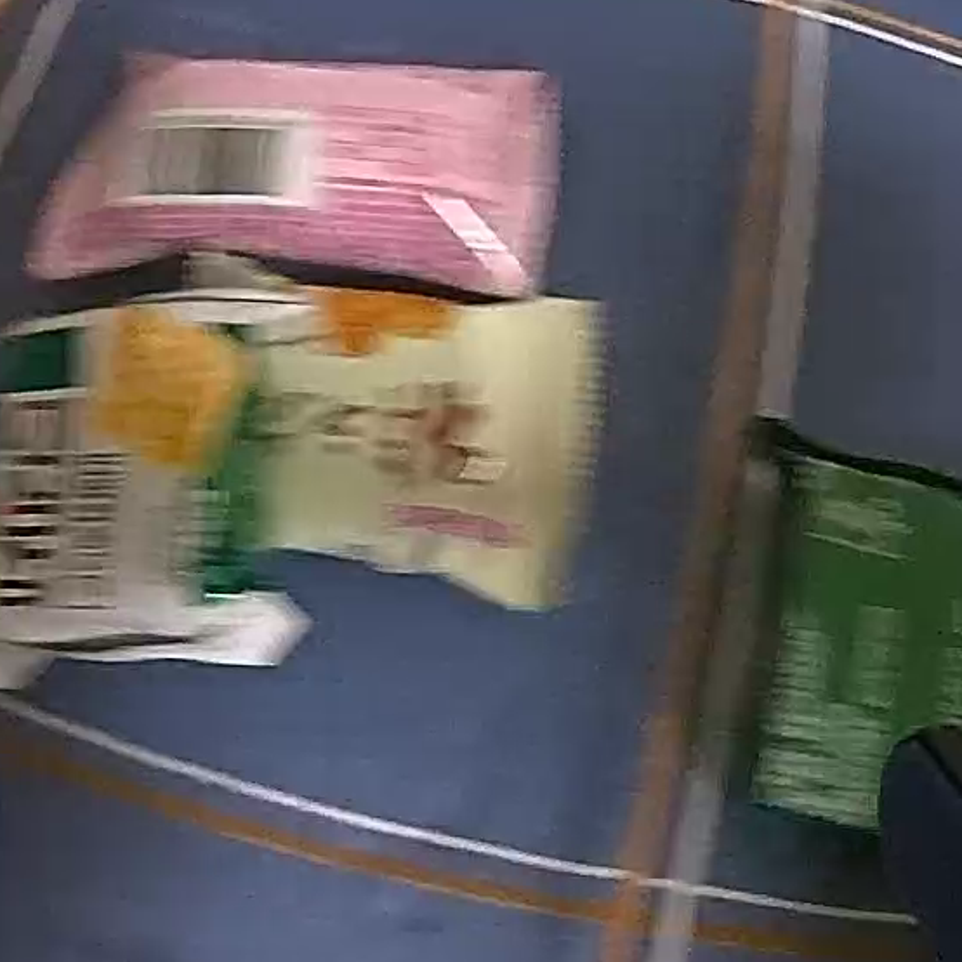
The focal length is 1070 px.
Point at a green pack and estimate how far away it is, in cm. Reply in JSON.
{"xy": [884, 553], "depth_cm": 18.7}
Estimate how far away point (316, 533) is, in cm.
20.0
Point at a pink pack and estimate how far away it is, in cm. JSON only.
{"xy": [372, 167], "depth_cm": 21.0}
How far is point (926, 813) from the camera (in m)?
0.094
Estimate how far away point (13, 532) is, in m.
0.189
